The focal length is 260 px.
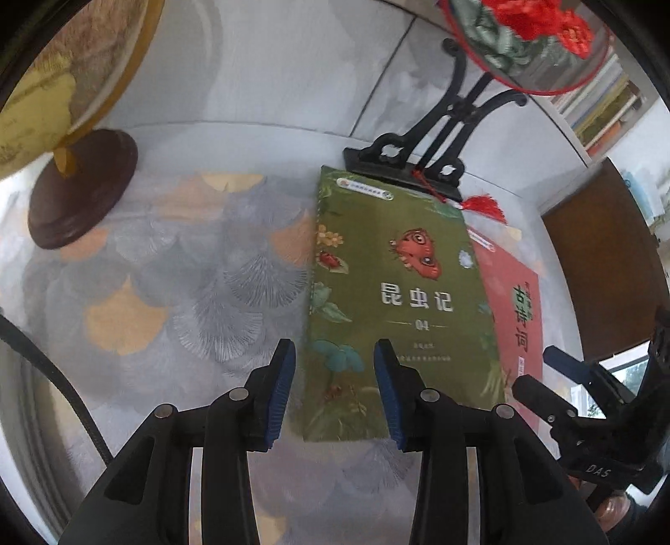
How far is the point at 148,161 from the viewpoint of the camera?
17.4 cm

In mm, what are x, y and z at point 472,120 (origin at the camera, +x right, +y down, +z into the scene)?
(136, -154, 188)

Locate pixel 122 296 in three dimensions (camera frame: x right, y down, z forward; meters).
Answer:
(-0.135, 0.011, 0.125)

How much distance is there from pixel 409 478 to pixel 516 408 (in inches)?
5.31

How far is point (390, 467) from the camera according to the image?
136 mm

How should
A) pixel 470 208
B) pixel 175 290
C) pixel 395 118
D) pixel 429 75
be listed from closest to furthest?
1. pixel 175 290
2. pixel 429 75
3. pixel 395 118
4. pixel 470 208

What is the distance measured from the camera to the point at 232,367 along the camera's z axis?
13.5 centimetres

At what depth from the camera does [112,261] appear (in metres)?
0.130

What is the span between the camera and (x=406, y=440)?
2.51 inches

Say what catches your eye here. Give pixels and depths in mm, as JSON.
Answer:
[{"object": "green book", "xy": [394, 302], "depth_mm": 183}, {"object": "patterned tabletop", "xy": [176, 294], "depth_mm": 140}]

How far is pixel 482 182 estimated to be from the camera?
0.347 m

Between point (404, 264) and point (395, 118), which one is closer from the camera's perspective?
point (404, 264)

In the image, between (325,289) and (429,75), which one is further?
(429,75)

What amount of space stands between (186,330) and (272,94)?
23.2 cm

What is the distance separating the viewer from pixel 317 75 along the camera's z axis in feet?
0.640

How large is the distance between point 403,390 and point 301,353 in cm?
8.4

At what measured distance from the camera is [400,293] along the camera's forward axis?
188 millimetres

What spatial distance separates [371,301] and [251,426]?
4.94 inches
